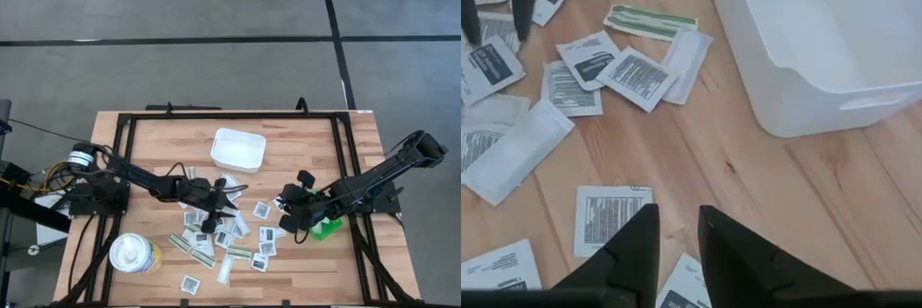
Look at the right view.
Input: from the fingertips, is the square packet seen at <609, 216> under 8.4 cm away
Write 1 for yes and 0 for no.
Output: 0
